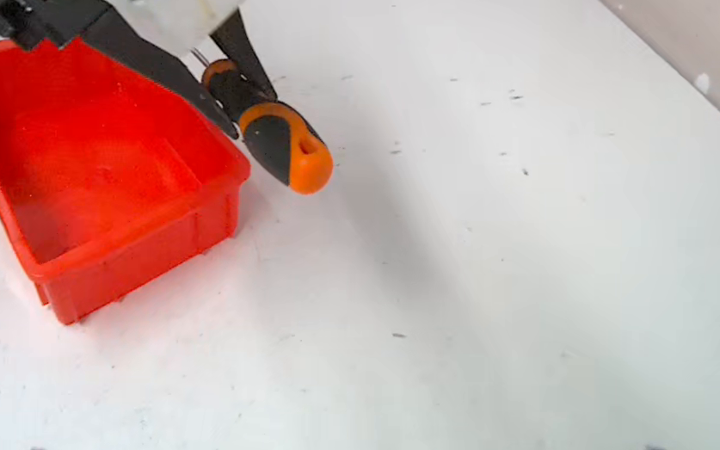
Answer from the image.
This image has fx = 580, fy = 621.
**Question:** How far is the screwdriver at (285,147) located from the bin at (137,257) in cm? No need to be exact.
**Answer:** 16 cm

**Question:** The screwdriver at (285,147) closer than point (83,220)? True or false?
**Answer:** true

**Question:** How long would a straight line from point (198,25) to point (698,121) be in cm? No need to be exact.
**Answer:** 57 cm

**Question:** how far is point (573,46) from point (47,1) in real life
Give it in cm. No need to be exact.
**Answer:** 56 cm

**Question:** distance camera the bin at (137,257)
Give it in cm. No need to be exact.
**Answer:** 34 cm

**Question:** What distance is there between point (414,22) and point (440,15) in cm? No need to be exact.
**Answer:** 4 cm

